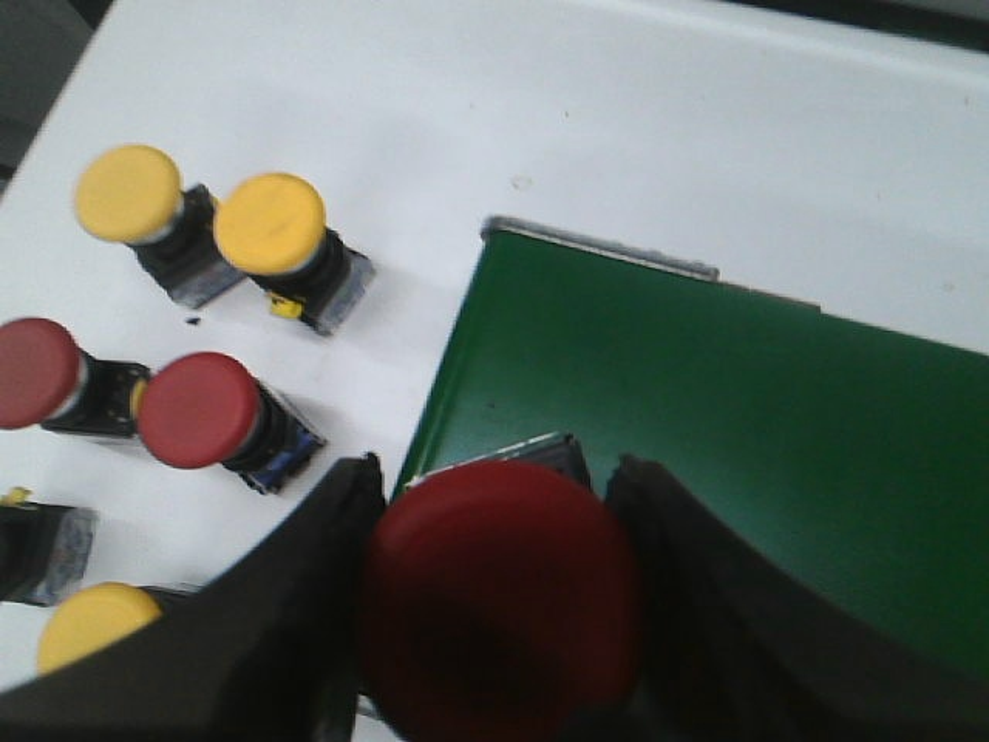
The real-world width of the red button at pixel (201, 405) is close to 3.7 centimetres.
The depth of the yellow button at pixel (269, 228) is 25.9 centimetres.
To fit around the yellow button at pixel (269, 228), the fingers should spread 3.7 centimetres.
